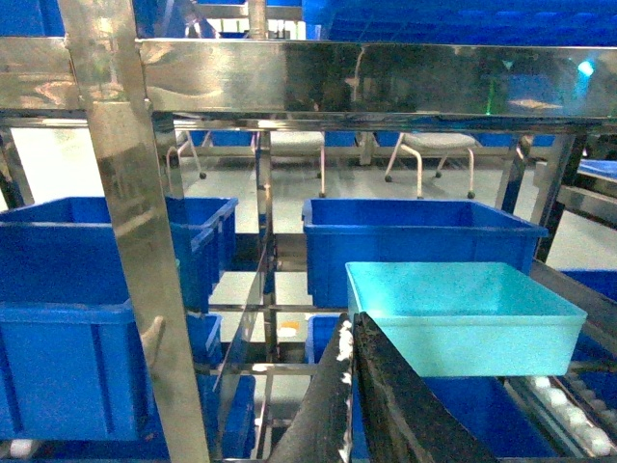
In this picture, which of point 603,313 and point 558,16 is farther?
point 603,313

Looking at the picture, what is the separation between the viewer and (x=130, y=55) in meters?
0.203

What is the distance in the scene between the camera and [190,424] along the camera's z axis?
0.327 meters

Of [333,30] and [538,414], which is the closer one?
[333,30]

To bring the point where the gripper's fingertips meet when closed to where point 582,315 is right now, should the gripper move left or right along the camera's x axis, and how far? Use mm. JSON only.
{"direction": "right", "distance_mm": 361}

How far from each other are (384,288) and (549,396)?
1.025ft

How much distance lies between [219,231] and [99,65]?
0.646m

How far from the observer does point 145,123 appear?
217 mm

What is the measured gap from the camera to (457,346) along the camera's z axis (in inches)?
21.29

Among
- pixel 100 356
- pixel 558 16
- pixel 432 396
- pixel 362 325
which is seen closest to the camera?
pixel 432 396

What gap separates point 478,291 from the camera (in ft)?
2.488

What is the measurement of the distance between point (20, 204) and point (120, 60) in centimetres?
101.7

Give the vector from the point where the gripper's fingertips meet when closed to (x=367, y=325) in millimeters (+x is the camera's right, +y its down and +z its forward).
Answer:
(3, -3, -10)

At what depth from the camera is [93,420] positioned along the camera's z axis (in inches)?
16.22

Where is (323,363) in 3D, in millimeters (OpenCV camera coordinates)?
(2, 25, 79)

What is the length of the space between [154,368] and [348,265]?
1.540ft

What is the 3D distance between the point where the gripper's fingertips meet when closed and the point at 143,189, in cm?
18.2

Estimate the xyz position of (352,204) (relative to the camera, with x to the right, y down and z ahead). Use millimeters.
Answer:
(104, -100, 1116)

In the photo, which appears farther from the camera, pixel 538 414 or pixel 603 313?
pixel 603 313

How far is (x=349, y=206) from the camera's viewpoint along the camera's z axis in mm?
1118

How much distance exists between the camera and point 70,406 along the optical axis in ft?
1.341

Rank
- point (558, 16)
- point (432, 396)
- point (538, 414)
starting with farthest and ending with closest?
point (538, 414) > point (558, 16) > point (432, 396)

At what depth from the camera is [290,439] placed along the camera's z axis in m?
0.062

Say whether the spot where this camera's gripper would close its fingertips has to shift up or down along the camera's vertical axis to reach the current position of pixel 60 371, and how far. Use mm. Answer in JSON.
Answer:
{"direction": "down", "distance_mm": 113}

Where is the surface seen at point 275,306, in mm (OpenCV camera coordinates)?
(-90, 147, 861)

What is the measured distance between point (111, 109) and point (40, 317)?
0.262 metres

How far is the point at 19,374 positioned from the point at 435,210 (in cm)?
98.3
